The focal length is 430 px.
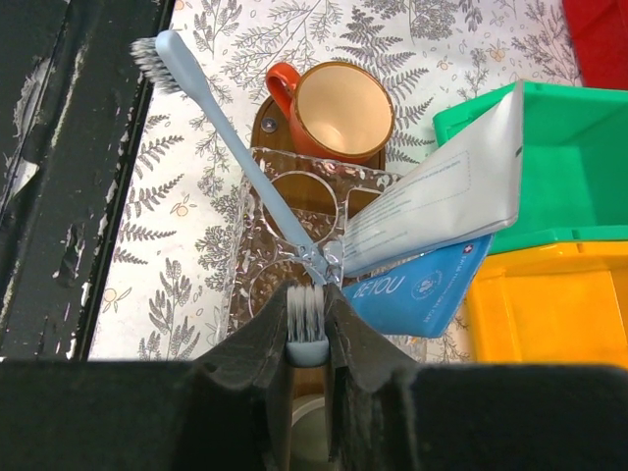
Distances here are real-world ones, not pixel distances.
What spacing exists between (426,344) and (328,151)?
16.9 cm

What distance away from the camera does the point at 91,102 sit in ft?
0.983

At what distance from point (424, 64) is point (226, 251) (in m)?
0.252

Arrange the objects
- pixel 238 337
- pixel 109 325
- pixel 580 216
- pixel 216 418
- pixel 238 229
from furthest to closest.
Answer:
1. pixel 580 216
2. pixel 109 325
3. pixel 238 229
4. pixel 238 337
5. pixel 216 418

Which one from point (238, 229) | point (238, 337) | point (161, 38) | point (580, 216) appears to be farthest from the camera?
point (580, 216)

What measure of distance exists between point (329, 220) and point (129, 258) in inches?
5.85

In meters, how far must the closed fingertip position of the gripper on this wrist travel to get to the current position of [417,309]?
0.040

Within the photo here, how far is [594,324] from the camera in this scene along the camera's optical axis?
1.187 ft

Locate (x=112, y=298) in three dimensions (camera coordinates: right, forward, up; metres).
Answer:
(-0.130, 0.271, -0.041)

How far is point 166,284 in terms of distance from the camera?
28.2cm

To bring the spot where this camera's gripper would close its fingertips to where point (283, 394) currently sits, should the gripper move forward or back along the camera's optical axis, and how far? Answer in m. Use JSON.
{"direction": "back", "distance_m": 0.055}

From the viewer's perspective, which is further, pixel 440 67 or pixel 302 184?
pixel 440 67

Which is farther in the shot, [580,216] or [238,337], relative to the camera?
[580,216]

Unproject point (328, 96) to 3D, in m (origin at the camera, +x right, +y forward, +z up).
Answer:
(0.009, 0.264, 0.086)

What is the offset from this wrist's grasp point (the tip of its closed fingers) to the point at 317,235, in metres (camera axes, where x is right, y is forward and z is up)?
(0.003, 0.062, 0.020)

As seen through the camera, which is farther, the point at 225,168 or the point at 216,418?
the point at 225,168

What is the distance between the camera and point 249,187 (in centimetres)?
20.4

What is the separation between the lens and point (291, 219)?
19.8 centimetres

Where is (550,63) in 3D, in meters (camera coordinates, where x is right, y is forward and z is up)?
(0.243, 0.435, 0.177)

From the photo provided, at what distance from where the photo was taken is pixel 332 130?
0.261 metres

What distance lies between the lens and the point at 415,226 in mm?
171

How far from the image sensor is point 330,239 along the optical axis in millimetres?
210

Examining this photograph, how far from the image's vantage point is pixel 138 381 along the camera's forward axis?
0.110ft

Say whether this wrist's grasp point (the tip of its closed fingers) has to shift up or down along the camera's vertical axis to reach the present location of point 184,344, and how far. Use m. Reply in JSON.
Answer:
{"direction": "down", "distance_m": 0.051}

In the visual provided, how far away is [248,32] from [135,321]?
24.4 cm

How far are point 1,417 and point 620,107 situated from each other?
1.399 feet

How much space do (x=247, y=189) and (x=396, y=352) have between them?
138 millimetres
